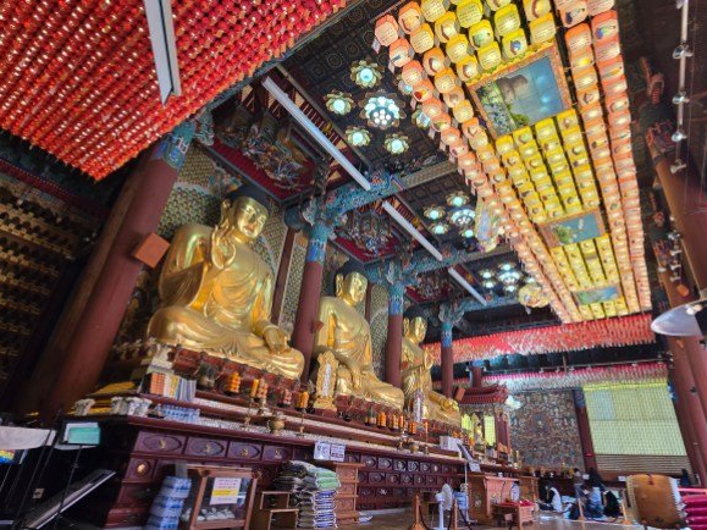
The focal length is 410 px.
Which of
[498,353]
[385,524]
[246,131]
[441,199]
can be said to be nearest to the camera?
[385,524]

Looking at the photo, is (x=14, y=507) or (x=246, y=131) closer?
(x=14, y=507)

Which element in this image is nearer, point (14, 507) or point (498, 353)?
point (14, 507)

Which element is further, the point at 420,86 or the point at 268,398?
the point at 268,398

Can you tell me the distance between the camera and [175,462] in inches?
164

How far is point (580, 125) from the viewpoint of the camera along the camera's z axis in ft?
16.6

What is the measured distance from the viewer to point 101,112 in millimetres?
5144

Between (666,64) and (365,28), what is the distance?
4.51m

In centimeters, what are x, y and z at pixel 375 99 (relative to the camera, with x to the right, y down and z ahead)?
(44, -306, 747)

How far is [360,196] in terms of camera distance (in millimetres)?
9309

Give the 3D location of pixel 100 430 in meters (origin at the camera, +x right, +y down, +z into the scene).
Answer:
(-2.44, 1.61, 4.15)

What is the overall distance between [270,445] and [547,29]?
5.59 meters

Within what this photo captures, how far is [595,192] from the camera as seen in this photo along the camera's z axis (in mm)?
5951

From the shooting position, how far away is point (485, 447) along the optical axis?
11904mm

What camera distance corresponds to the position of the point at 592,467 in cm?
1498

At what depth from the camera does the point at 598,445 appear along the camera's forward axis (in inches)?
613

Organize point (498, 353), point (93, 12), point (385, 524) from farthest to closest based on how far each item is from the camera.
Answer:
point (498, 353), point (385, 524), point (93, 12)

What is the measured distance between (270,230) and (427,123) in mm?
4487

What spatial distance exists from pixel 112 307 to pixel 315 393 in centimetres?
353

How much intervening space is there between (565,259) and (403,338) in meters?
6.61

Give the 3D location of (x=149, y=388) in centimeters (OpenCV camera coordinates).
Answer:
(-223, 137, 467)

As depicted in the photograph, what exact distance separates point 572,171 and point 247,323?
593 cm

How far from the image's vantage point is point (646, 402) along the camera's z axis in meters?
15.4
